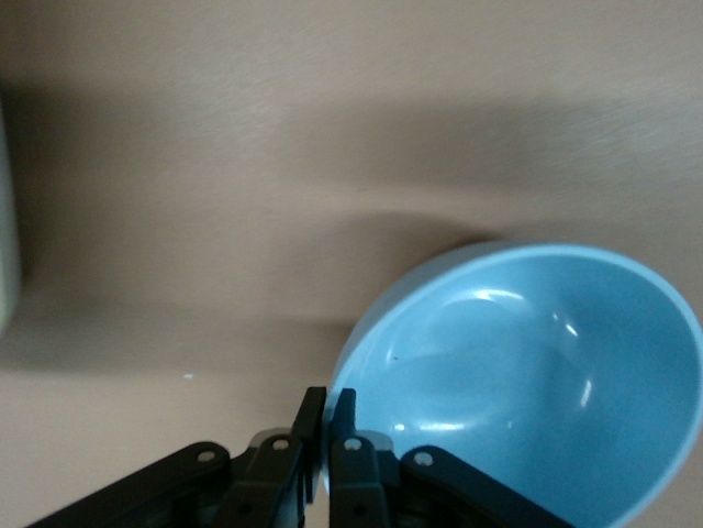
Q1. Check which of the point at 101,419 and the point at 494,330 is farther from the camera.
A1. the point at 101,419

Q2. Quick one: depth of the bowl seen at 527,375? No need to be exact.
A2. ~19 centimeters

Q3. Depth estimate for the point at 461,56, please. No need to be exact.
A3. ~16 centimeters

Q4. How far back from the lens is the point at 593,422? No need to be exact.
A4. ~17 centimeters

